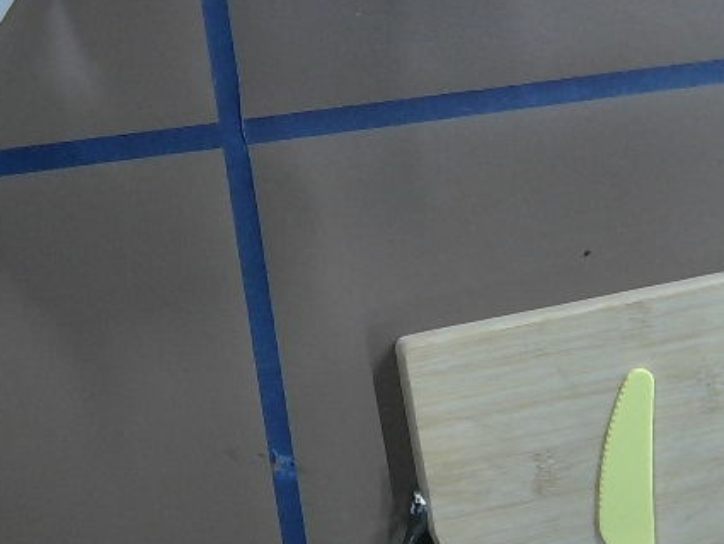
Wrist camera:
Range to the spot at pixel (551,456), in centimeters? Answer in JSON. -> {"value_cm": 32.1}
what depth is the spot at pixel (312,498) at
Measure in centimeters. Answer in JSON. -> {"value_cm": 32.4}
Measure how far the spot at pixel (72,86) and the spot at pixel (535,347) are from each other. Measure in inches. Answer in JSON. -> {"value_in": 8.2}
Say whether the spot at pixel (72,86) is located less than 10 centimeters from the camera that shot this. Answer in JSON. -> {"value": false}
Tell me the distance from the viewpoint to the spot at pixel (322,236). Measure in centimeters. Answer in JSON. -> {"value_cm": 31.7}
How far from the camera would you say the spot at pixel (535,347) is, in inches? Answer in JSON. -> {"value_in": 12.5}
